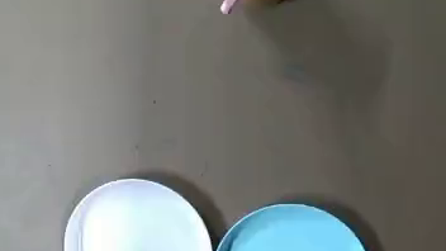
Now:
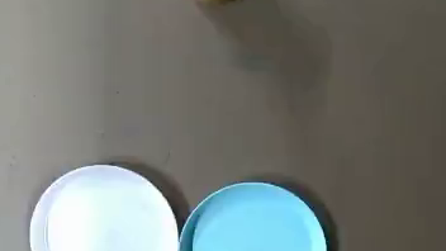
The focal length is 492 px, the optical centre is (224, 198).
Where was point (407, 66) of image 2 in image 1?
out of view
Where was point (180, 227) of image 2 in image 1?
[215, 246]
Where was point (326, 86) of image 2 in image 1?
[379, 101]
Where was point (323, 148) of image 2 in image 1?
[373, 169]
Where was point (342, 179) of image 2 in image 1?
[393, 203]
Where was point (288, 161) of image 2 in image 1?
[333, 182]
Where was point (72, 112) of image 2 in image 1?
[108, 122]
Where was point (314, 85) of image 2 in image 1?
[366, 99]
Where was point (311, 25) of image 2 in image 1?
[365, 33]
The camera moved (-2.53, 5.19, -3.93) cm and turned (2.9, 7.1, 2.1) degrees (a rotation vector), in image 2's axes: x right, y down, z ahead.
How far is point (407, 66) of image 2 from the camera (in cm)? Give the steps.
Same point in image 1: out of view, so can't triangulate
Estimated depth: about 58.8 cm
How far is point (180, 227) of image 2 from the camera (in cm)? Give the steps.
Same point in image 1: (215, 246)
Lens distortion: small
With the camera's turn undone = (215, 246) rotated by (-2.9, -7.1, -2.1) degrees = (156, 273)
Shift in y = 273 - 227 = 46 px
Pixels from centre = 273 - 198 = 75 px
Depth = (focal length * move down - pixels from centre * move ahead) / shift = (492 * 5.19 - 75 * (-3.93)) / 46 = (2553.48 - (-294.75)) / 46 = 2848.23 / 46 = 61.9 cm
